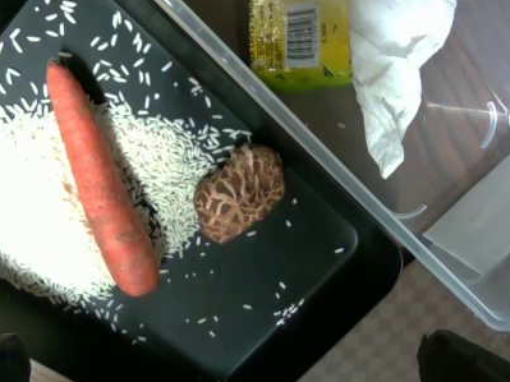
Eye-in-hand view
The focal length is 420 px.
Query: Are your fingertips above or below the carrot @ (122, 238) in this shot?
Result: below
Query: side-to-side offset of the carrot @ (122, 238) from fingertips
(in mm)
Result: left by 56 mm
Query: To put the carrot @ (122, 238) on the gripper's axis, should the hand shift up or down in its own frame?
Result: down
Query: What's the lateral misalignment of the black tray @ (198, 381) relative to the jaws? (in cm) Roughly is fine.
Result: left by 2 cm
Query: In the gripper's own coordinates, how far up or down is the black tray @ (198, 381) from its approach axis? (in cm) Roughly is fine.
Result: down by 18 cm
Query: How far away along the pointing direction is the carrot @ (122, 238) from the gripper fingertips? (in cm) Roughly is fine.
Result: 13 cm
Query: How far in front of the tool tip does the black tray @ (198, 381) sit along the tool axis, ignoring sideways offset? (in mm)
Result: 150 mm
